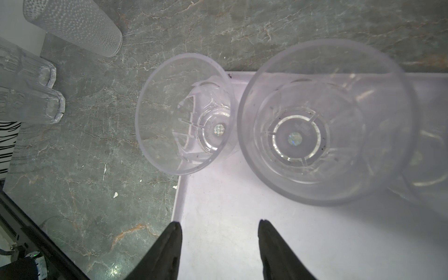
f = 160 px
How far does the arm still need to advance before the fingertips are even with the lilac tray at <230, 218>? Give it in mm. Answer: Roughly 63 millimeters.
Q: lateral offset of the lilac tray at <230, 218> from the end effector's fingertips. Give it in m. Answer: It comes to 0.015 meters right.
